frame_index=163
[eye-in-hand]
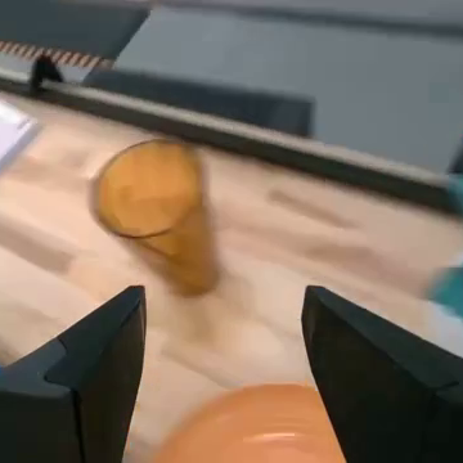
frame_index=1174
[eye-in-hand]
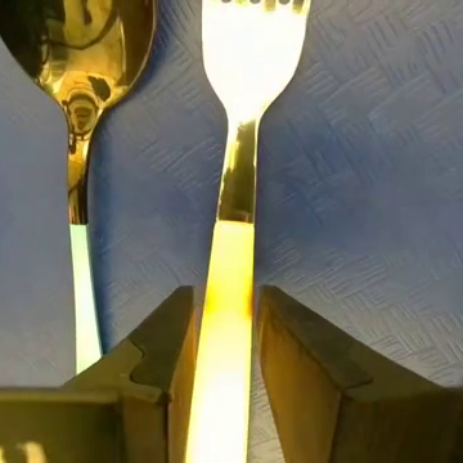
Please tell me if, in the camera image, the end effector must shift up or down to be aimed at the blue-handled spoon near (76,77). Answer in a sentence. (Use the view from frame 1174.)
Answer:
In image space, the end effector points at the blue-handled spoon near (76,77) after moving up.
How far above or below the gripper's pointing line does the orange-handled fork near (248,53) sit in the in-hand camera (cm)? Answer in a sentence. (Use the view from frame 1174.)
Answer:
To bring the jaws onto the orange-handled fork near (248,53) vertically in the wrist view, the gripper should travel 6.1 centimeters up.
